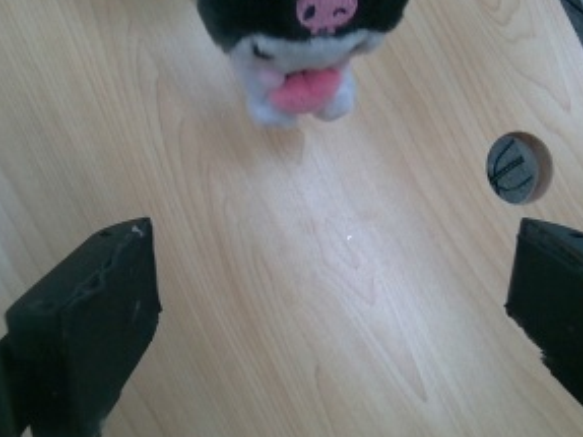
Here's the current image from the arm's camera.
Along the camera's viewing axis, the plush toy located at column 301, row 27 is 15.2 cm out.
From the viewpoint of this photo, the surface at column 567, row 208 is 29.7 cm away.
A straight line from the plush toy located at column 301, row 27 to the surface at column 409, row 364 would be 21.5 cm long.
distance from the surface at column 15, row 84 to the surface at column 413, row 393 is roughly 30.2 cm
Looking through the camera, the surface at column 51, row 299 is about 6.4 cm away.
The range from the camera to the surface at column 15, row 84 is 25.0 cm.
